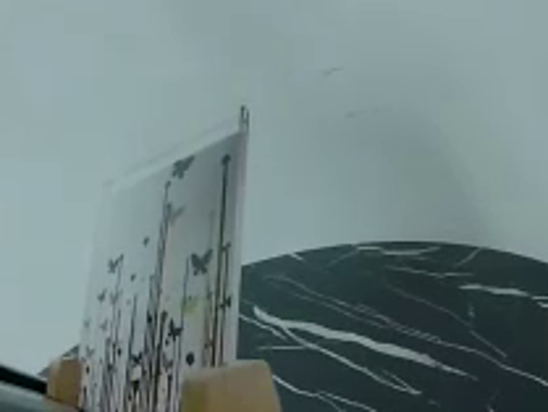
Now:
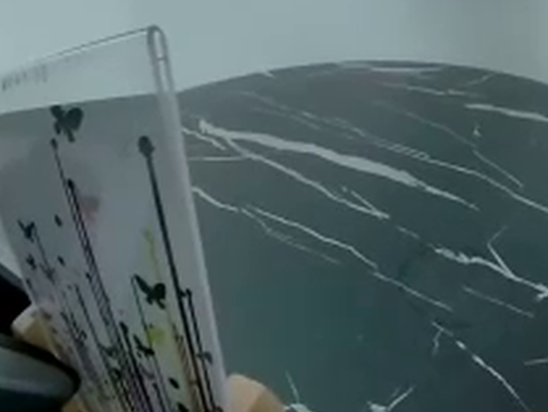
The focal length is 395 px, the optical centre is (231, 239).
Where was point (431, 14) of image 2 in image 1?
[422, 198]
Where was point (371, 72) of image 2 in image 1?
[381, 255]
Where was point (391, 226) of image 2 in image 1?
[424, 401]
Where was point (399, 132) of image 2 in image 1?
[415, 318]
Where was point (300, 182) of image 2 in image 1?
[352, 368]
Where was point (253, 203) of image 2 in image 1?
[322, 388]
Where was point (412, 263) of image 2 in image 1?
out of view
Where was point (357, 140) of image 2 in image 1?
[386, 327]
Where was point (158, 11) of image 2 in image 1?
hidden
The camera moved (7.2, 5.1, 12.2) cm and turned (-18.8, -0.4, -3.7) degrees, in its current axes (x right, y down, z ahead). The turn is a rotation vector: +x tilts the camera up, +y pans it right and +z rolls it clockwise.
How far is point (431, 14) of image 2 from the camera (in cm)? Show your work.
Same point in image 1: (422, 198)
Lens distortion: too large to triangulate
Depth ≈ 45.1 cm
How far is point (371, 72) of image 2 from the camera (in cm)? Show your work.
Same point in image 1: (381, 255)
Lens distortion: too large to triangulate
Depth ≈ 44.6 cm
